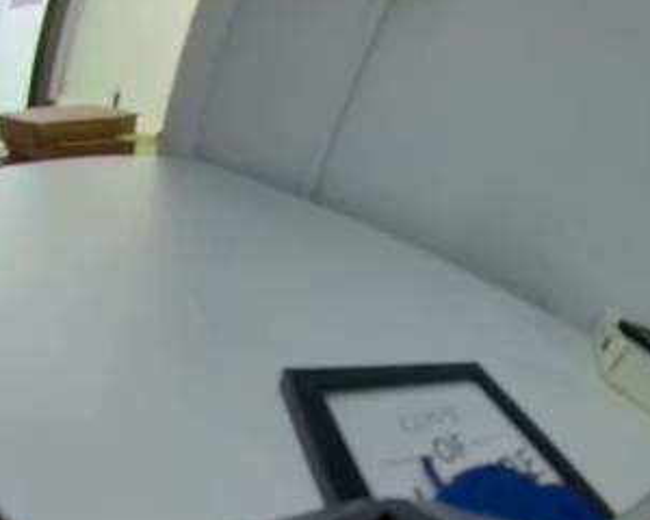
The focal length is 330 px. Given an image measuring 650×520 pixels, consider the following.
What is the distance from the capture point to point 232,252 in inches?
12.26

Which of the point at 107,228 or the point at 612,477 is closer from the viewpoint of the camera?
the point at 612,477

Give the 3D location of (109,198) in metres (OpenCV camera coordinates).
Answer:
(-0.249, -0.080, 0.366)

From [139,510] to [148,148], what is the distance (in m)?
0.830

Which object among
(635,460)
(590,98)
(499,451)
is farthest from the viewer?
(590,98)

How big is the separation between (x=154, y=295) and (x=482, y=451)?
8.70 inches

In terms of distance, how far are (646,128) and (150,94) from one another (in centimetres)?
138.5

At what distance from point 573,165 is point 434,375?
1.916 ft

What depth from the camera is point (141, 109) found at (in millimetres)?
1104

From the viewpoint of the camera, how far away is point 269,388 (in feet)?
0.520

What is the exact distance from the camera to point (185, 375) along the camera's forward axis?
0.152m

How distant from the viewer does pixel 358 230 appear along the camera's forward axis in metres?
0.561

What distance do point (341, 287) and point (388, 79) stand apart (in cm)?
48.0

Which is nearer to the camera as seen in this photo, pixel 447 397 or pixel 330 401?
pixel 330 401

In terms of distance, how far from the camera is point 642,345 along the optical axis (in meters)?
0.295

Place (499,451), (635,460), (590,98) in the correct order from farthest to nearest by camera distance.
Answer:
(590,98), (635,460), (499,451)

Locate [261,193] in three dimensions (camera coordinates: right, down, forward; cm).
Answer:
(-11.1, -11.6, 58.6)

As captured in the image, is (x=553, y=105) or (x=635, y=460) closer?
(x=635, y=460)

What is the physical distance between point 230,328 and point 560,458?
21.8cm

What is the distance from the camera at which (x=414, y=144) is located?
60.9 cm

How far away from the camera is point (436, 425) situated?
0.488ft

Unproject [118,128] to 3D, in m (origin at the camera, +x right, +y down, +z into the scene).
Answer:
(-0.458, -0.304, 0.694)

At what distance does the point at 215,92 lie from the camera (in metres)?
0.683
